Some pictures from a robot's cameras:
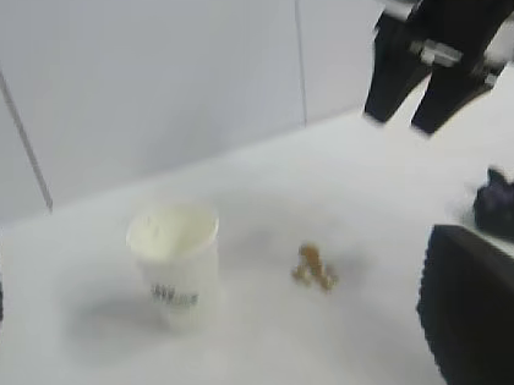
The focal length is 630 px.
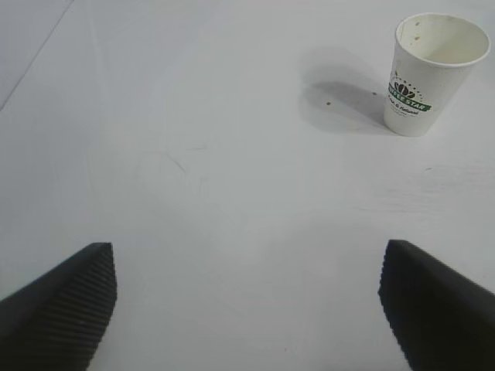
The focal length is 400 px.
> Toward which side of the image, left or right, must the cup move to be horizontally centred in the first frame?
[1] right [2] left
[1] right
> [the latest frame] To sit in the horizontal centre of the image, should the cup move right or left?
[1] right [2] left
[2] left
